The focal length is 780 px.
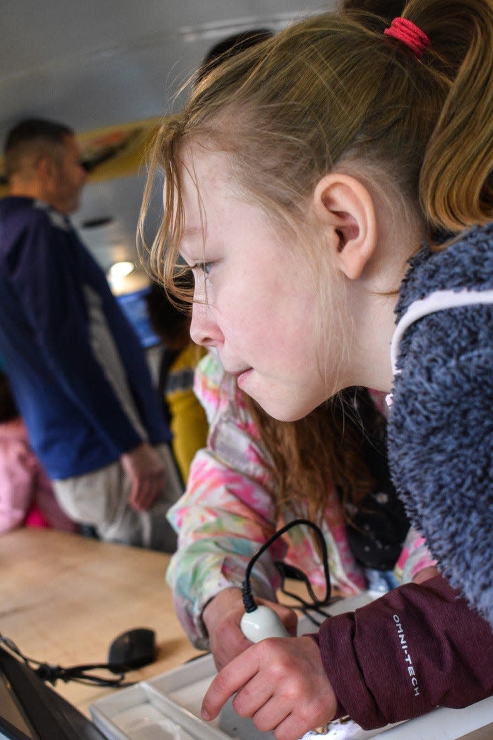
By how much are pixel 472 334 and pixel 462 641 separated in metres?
0.24

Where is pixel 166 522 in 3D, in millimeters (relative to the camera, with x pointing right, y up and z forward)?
(-216, -413, 2096)

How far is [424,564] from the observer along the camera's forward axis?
77 cm

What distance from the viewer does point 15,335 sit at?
1.97 metres

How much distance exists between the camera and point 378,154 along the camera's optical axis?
556 mm

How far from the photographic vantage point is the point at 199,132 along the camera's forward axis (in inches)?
24.6

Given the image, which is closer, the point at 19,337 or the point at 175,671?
the point at 175,671

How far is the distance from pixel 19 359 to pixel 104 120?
156 centimetres

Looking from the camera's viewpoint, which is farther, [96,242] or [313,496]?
[96,242]

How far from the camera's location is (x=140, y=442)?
1.99 m

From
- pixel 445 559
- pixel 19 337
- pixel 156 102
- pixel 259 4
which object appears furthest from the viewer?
pixel 156 102

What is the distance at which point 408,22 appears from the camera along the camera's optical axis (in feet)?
1.93

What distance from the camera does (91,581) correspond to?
137 centimetres

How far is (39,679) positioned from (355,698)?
34 cm

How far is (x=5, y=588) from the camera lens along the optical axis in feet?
4.87

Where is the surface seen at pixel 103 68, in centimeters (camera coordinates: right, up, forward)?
(-51, 107, 276)

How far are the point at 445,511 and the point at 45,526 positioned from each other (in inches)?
93.7

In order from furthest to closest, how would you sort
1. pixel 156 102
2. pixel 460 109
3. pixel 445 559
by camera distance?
pixel 156 102
pixel 460 109
pixel 445 559

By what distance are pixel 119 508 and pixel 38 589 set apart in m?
0.66

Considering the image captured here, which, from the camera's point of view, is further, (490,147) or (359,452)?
(359,452)

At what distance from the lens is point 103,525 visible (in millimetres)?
2087

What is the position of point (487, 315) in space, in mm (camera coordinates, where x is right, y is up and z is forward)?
(130, 29, 419)

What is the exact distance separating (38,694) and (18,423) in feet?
8.26
